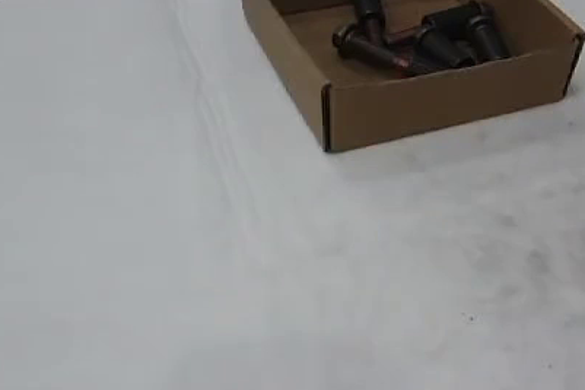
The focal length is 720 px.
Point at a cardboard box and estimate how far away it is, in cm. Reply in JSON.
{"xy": [356, 105], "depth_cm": 36.0}
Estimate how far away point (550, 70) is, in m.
0.398
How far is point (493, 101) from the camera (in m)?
0.397
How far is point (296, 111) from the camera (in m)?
0.402
